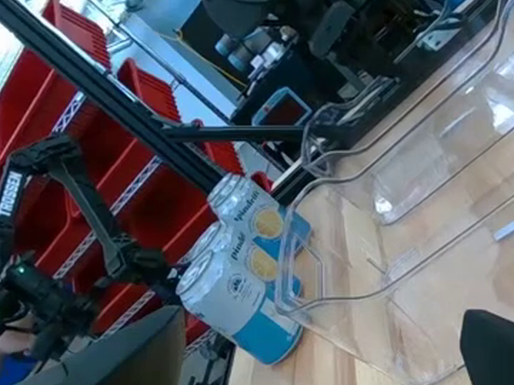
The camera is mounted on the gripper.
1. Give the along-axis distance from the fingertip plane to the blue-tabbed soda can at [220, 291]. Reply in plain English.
The blue-tabbed soda can at [220, 291]: 28.6cm.
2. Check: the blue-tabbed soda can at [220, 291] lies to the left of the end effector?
yes
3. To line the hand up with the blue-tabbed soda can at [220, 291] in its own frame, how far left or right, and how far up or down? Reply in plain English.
It's 6.7cm left and 13.6cm down in the gripper's frame.
